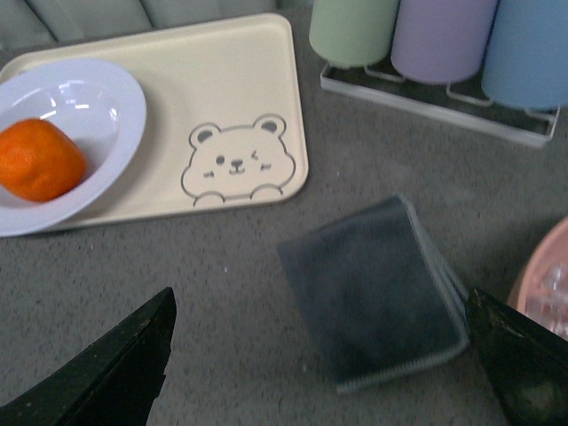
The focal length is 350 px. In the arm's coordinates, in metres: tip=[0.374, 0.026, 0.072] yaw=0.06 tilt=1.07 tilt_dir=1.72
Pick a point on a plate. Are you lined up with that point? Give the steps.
Plate: at (90, 97)
Going straight down, the gripper lands at: (332, 375)
Gap right in the picture ≈ -0.257 m
Gap up in the picture ≈ 0.291 m
Picture right, in the arm's axes = (cos(yaw), sin(yaw)) = (cos(0.06), sin(0.06)) = (0.998, 0.060)
Picture up, in the arm's axes = (-sin(yaw), cos(yaw)) = (-0.060, 0.998)
Move = gap right · picture right + gap up · picture up = -0.257 · (0.998, 0.060) + 0.291 · (-0.060, 0.998) = (-0.274, 0.275) m
New position = tip + move = (0.374, 0.026) + (-0.274, 0.275) = (0.100, 0.301) m
Distance to move = √((-0.274)² + 0.275²) = 0.388 m
Lined up (within 0.02 m)? 0.388 ≥ 0.02, so no
